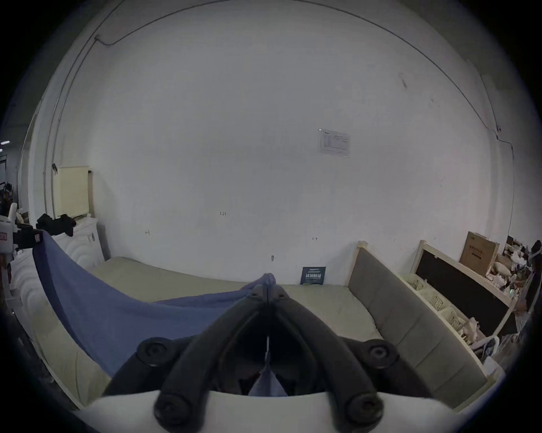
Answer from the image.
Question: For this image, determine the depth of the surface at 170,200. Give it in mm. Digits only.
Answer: 962

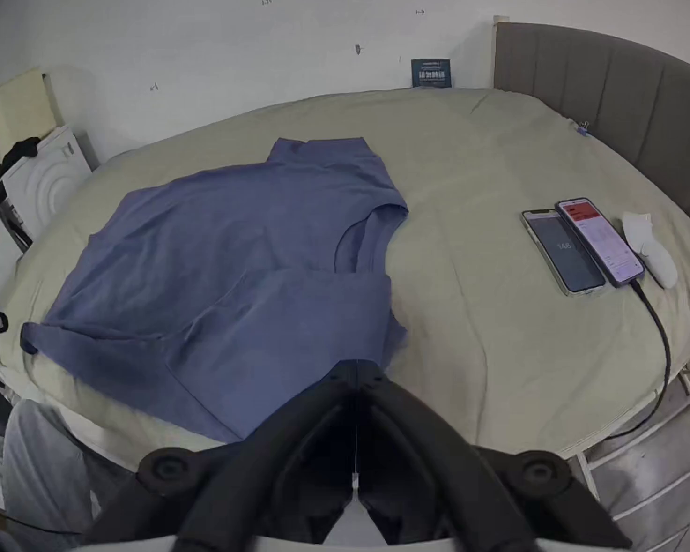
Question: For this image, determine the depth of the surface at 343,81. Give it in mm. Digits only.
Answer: 925

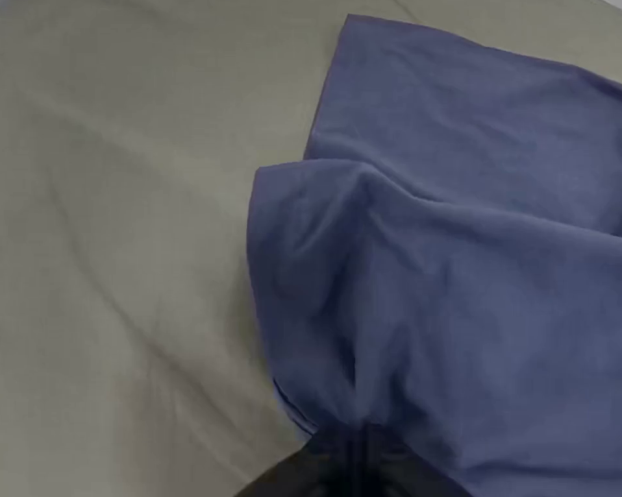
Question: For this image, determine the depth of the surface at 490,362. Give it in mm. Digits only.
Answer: 124

